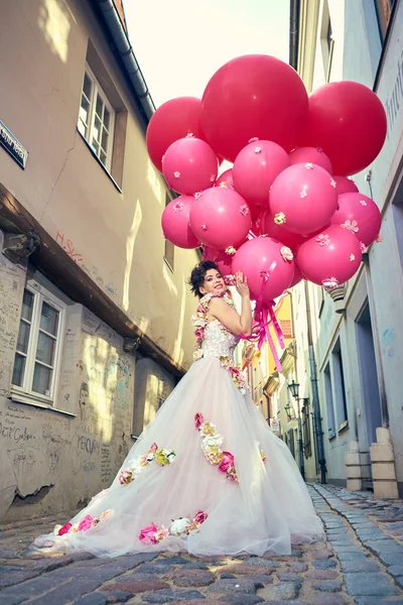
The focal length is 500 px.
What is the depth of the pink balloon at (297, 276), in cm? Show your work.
Opposite edges: (296, 264), (291, 287)
Actual size ~ 18.2 cm
Size in the image = sqrt((296 - 291)**2 + (287 - 264)**2) = 24 px
Distance from the camera = focal length * actual size / size in the image = 500 * 18.2 / 24 = 379.2 cm
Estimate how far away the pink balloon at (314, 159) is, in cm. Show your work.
Opposite edges: (289, 156), (332, 167)
Actual size ~ 32.7 cm
Size in the image = sqrt((332 - 289)**2 + (167 - 156)**2) = 44 px
Distance from the camera = focal length * actual size / size in the image = 500 * 32.7 / 44 = 371.6 cm
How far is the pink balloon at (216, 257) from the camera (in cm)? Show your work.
Opposite edges: (202, 247), (231, 272)
Actual size ~ 30.7 cm
Size in the image = sqrt((231 - 202)**2 + (272 - 247)**2) = 38 px
Distance from the camera = focal length * actual size / size in the image = 500 * 30.7 / 38 = 403.9 cm
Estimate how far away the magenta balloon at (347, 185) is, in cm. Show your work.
Opposite edges: (336, 187), (357, 187)
Actual size ~ 16.9 cm
Size in the image = 357 - 336 = 21 px
Distance from the camera = focal length * actual size / size in the image = 500 * 16.9 / 21 = 402.4 cm
